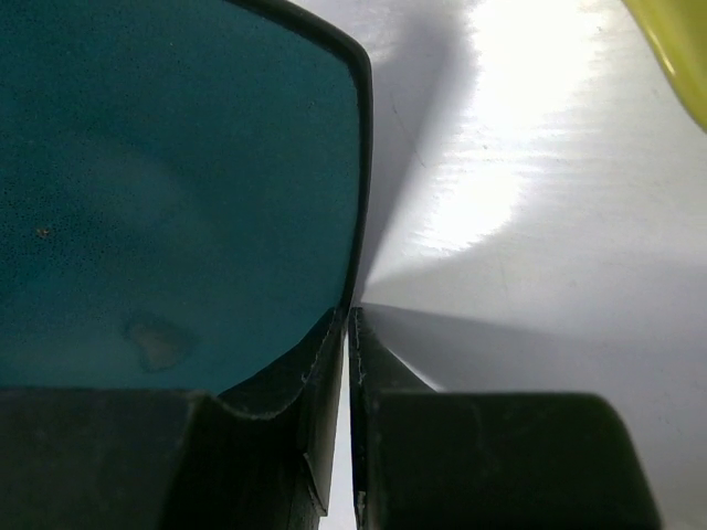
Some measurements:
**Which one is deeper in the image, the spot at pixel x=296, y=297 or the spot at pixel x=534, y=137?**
the spot at pixel x=296, y=297

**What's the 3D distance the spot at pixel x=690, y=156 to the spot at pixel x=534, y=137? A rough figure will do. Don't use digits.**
one inch

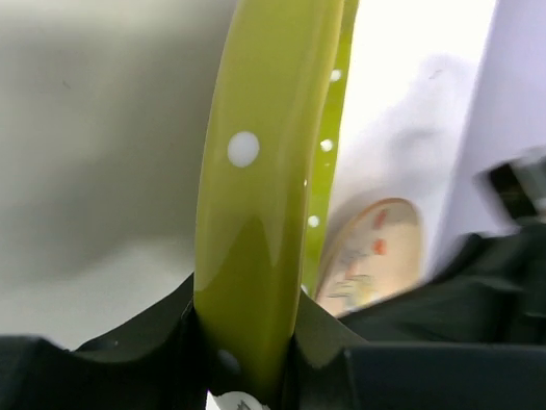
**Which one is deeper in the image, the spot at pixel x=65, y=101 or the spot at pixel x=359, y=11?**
the spot at pixel x=359, y=11

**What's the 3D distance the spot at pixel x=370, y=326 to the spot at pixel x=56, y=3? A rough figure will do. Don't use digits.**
seven inches

